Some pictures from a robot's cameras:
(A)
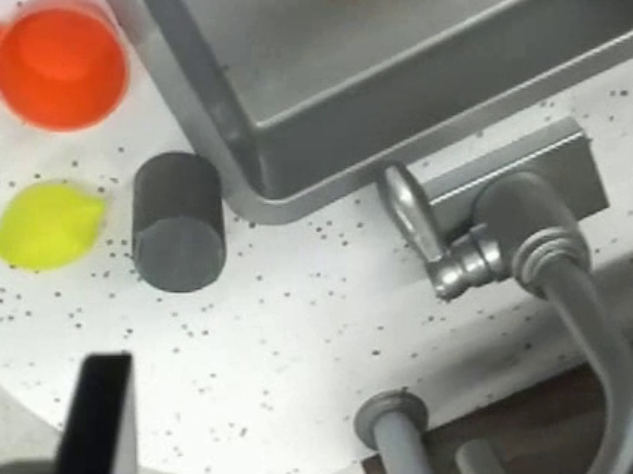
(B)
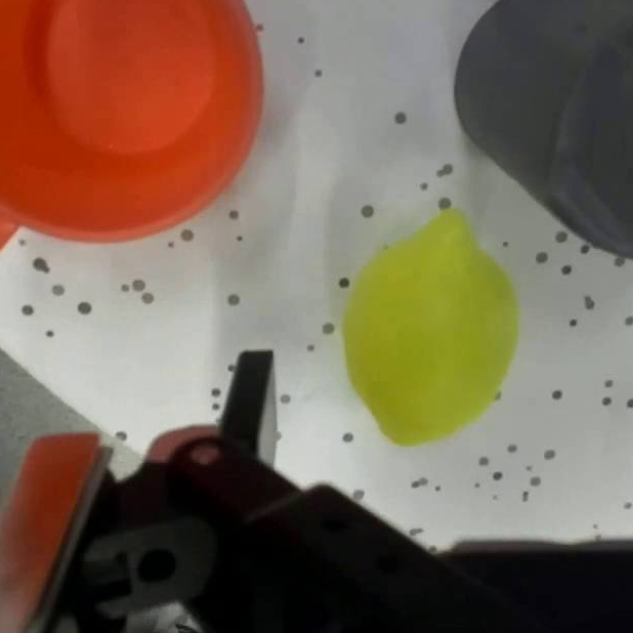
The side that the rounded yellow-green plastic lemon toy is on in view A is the left.
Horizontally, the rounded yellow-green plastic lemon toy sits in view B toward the right.
